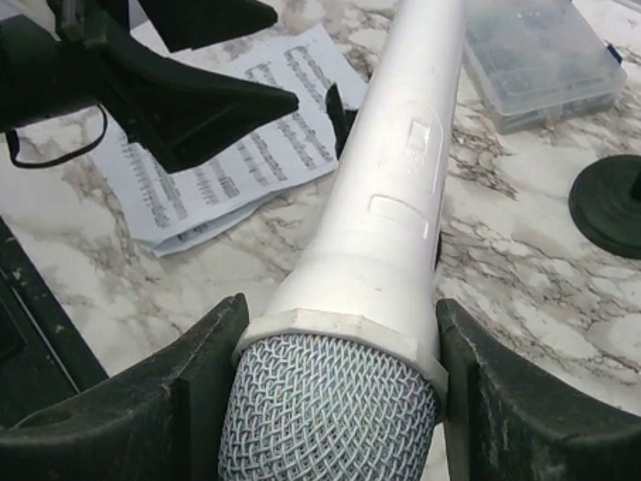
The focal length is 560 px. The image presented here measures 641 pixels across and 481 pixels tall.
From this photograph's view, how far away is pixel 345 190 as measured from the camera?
151 mm

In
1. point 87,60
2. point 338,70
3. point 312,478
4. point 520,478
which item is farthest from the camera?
point 338,70

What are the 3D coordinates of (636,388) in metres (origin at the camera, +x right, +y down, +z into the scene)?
(0.240, 0.113, 0.401)

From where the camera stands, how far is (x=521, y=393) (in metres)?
0.081

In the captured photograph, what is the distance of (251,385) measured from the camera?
107mm

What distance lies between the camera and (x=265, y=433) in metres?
0.099

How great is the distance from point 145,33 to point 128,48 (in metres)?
0.530

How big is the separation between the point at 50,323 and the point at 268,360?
48.0 centimetres

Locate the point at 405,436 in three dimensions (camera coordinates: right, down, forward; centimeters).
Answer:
(1.6, 3.6, 10.2)

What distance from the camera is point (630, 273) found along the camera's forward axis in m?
0.452

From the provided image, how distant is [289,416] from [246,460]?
0.011 meters

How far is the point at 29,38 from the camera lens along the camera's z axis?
11.68 inches

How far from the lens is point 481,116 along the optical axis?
0.579 meters

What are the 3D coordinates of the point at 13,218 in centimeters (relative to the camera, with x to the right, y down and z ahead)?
(-31.7, -2.3, 60.1)

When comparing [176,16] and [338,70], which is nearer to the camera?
[176,16]

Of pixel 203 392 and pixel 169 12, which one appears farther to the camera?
pixel 169 12

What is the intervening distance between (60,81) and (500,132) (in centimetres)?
41.4

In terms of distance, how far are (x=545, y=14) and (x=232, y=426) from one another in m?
0.627

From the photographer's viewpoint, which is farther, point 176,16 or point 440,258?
point 440,258

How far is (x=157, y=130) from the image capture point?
0.302 meters

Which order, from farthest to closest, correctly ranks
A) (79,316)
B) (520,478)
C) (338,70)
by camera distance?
(338,70)
(79,316)
(520,478)

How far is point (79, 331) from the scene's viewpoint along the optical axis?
511 millimetres

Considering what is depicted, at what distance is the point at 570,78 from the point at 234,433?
547 millimetres
